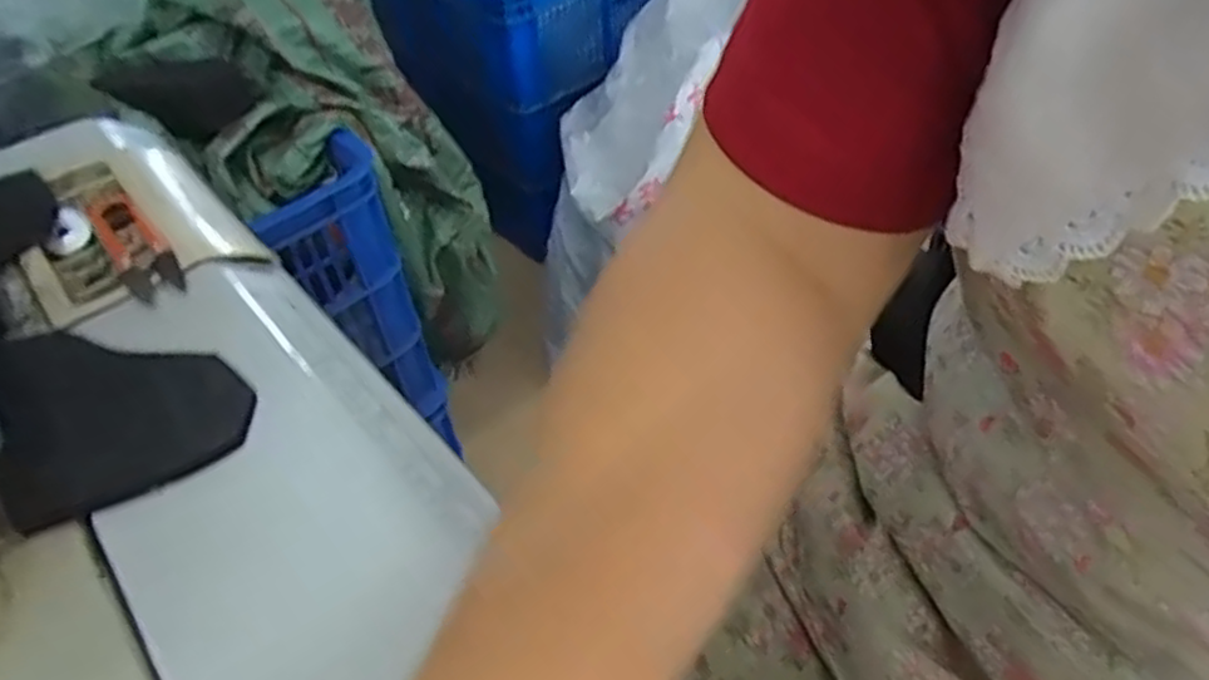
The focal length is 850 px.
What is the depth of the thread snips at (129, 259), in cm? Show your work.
Opposite edges: (96, 197), (153, 302)
Real span: about 6.3 cm
Span in pixels = sqrt((153 - 96)^2 + (302 - 197)^2) = 119 px
Depth = focal length * real span / span in pixels = 850 * 6.3 / 119 = 45.0 cm
